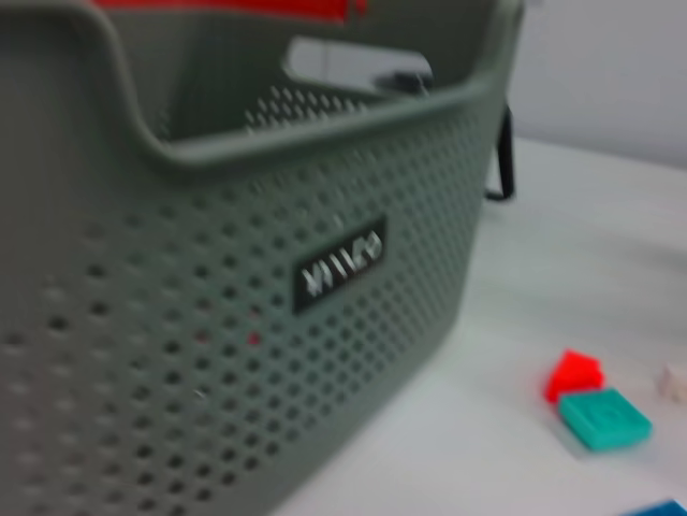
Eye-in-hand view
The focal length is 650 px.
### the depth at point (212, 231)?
Roughly 0.179 m

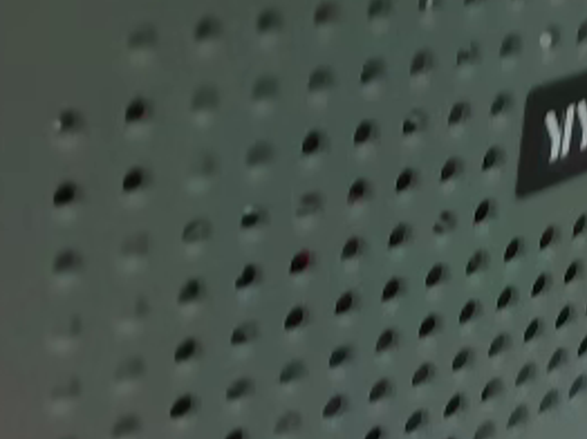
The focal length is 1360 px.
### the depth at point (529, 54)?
Roughly 0.229 m

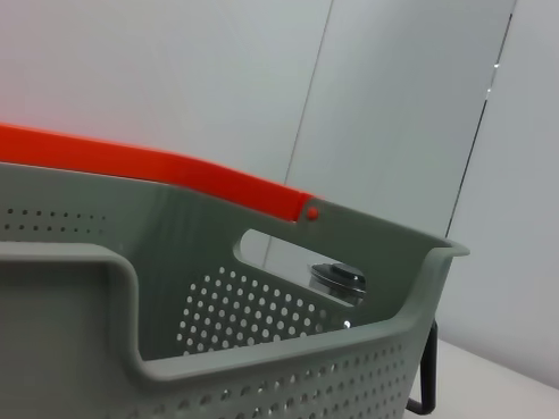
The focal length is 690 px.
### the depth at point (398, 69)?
Roughly 0.797 m

